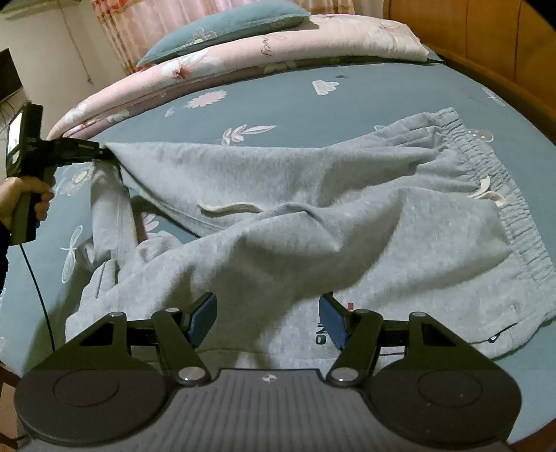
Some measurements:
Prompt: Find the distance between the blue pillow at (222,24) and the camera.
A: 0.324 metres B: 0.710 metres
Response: B: 0.710 metres

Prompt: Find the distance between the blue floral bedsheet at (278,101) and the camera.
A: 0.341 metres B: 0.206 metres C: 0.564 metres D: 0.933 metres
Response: C: 0.564 metres

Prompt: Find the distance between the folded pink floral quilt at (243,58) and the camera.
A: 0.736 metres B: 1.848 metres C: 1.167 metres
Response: A: 0.736 metres

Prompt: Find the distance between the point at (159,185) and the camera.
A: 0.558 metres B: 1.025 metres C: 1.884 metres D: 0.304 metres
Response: D: 0.304 metres

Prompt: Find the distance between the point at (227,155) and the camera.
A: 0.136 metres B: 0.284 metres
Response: B: 0.284 metres

